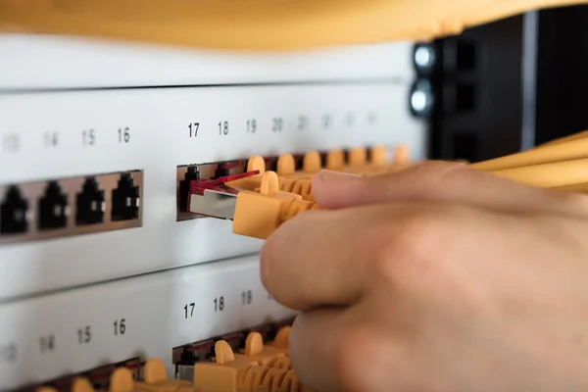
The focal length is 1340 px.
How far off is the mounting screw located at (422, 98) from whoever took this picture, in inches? Approximately 17.4 inches
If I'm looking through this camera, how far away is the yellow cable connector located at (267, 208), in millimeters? Approximately 292 millimeters
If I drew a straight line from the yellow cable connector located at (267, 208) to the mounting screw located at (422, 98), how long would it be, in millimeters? Approximately 160 millimeters
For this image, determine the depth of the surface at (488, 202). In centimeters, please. Approximately 27.4 centimeters
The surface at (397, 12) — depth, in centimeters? Approximately 36.5 centimeters
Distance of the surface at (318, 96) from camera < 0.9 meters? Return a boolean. True
